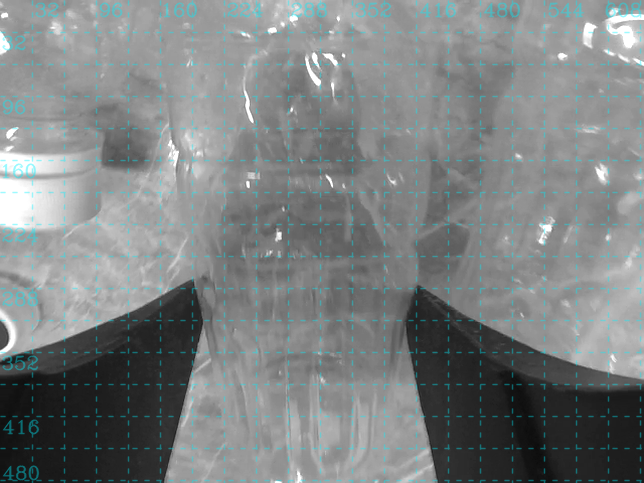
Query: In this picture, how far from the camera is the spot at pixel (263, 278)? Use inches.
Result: ~6.0 inches
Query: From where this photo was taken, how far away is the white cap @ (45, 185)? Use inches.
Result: ~3.9 inches
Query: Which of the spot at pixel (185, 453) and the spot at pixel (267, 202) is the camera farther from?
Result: the spot at pixel (185, 453)
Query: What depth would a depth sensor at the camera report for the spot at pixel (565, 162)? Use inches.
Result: ~5.6 inches
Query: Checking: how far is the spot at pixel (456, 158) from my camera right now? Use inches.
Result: ~5.6 inches
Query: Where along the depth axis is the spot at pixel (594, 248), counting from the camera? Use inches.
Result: ~6.2 inches
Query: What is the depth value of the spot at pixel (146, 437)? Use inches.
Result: ~3.9 inches
